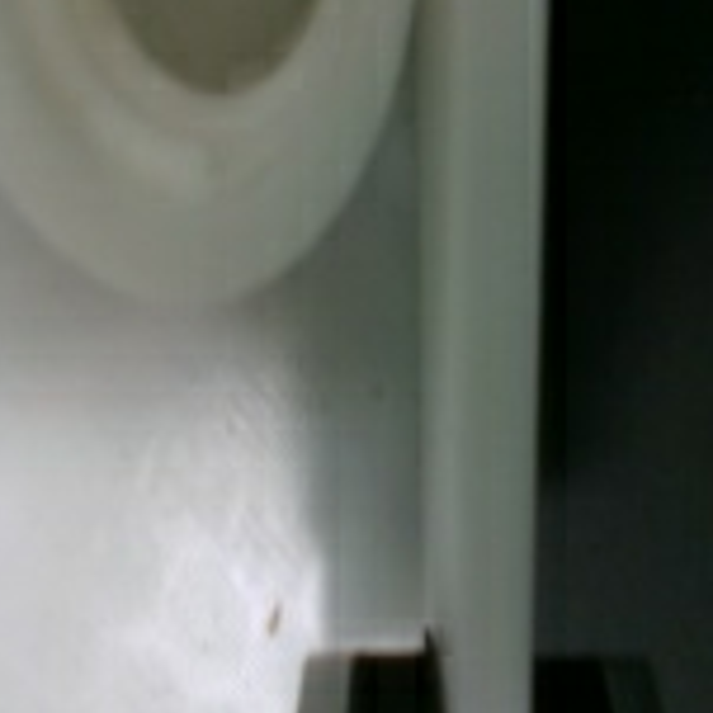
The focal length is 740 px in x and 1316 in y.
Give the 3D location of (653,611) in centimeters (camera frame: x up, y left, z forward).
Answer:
(-2.5, -5.1, 12.5)

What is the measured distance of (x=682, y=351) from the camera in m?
0.12

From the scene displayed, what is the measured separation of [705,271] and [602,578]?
33 millimetres

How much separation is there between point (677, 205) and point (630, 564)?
3.5 centimetres

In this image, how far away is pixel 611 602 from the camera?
12.4cm

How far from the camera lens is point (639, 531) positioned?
0.12 m

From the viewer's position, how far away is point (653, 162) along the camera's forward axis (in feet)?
0.36

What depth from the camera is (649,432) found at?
11.9cm

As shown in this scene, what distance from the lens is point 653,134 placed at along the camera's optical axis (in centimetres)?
10.9

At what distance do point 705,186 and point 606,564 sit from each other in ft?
0.13

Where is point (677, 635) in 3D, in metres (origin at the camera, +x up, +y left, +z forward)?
(-0.027, -0.056, 0.126)

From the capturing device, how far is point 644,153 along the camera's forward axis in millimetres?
109

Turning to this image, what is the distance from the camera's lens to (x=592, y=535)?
0.400 ft
